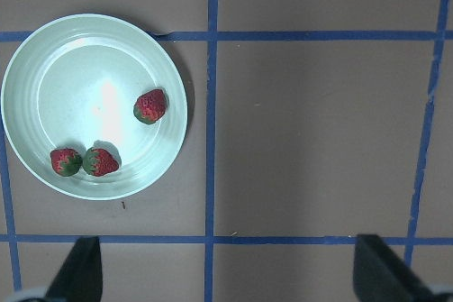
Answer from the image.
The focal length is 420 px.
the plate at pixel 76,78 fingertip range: 34.3cm
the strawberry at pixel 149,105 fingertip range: 28.8cm
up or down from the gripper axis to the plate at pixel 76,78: up
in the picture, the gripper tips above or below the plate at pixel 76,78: below
